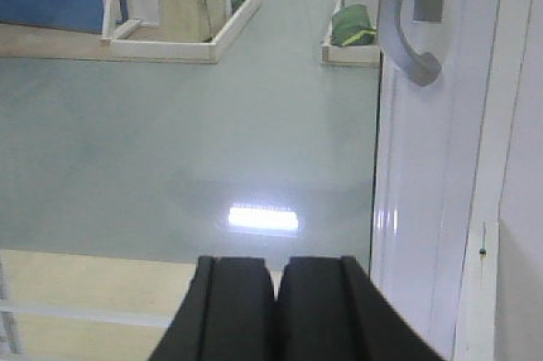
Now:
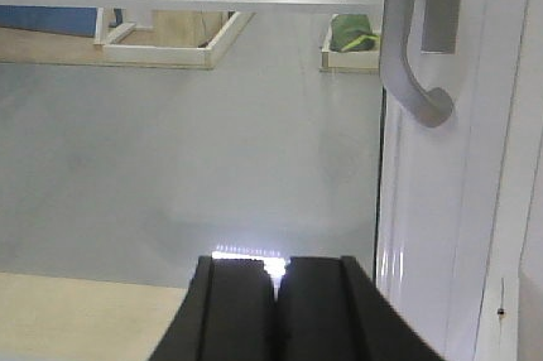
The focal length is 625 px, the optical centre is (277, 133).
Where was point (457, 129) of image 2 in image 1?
[444, 88]
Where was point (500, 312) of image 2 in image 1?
[482, 252]
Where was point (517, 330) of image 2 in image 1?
[496, 267]
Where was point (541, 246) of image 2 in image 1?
[517, 193]
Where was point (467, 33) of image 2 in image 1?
[452, 5]
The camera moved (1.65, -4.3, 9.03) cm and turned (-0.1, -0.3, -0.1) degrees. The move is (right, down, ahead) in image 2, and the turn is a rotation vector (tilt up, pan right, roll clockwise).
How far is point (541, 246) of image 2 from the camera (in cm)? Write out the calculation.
Same point in image 1: (517, 193)
Lens distortion: small
With the camera's turn undone = (517, 193) rotated by (0.1, 0.3, 0.1) degrees = (521, 192)
Parallax in y = 192 - 246 = -54 px
Pixels from centre = 192 - 133 = 59 px
Depth = (focal length * move down - pixels from centre * move ahead) / parallax = (625 * (-4.3) - 59 * 9.03) / (-54) = (-2687.5 - 532.77) / (-54) = -3220.27 / (-54) = 59.6 cm
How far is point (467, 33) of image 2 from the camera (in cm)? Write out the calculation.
Same point in image 1: (452, 5)
Lens distortion: small
With the camera's turn undone = (452, 5) rotated by (0.1, 0.3, 0.1) degrees = (456, 4)
Parallax in y = 4 - 33 = -29 px
Pixels from centre = 4 - 133 = -129 px
Depth = (focal length * move down - pixels from centre * move ahead) / parallax = (625 * (-4.3) - (-129) * 9.03) / (-29) = (-2687.5 - (-1164.87)) / (-29) = -1522.63 / (-29) = 52.5 cm
